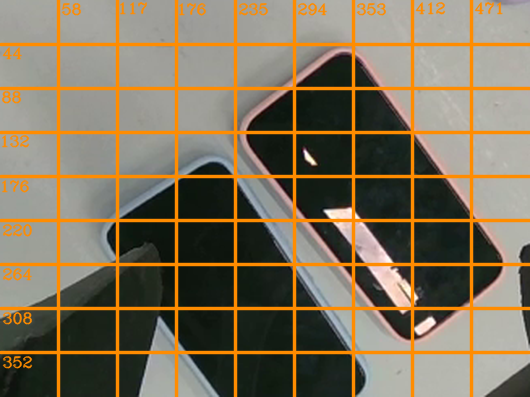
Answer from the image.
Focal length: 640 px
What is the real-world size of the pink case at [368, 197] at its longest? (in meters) 0.148
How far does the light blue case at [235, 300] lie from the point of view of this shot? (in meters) 0.321
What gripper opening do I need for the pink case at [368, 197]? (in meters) 0.071
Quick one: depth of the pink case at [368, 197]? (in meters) 0.323
